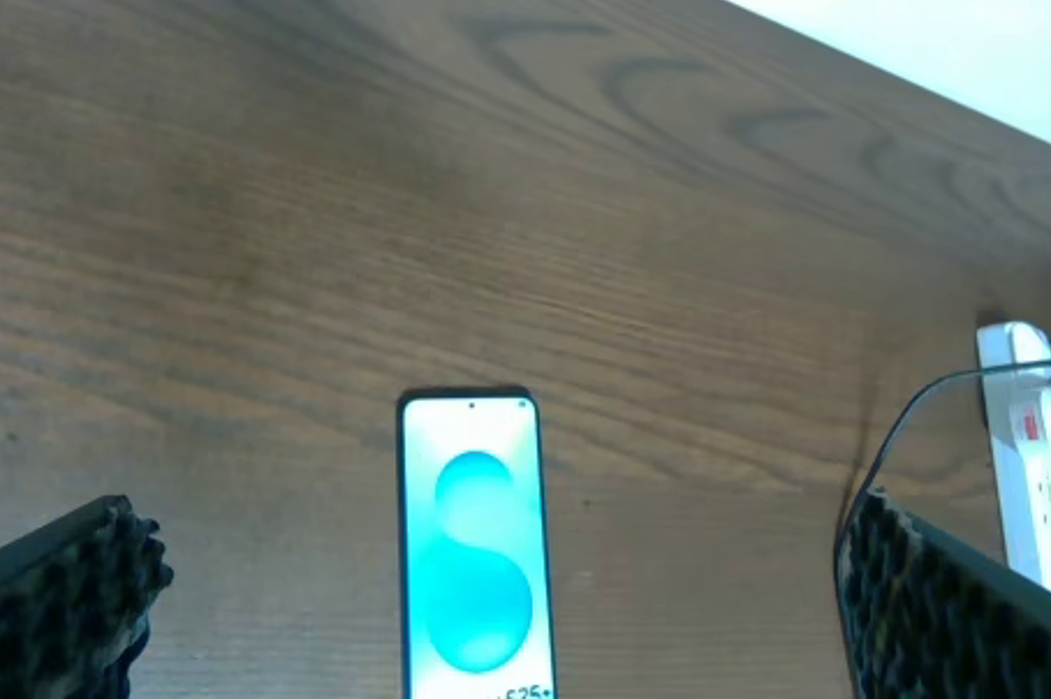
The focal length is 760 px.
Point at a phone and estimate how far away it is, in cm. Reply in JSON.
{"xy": [471, 489], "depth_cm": 36.8}
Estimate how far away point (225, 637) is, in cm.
31.4
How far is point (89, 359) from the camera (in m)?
0.316
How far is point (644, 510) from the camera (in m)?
0.419
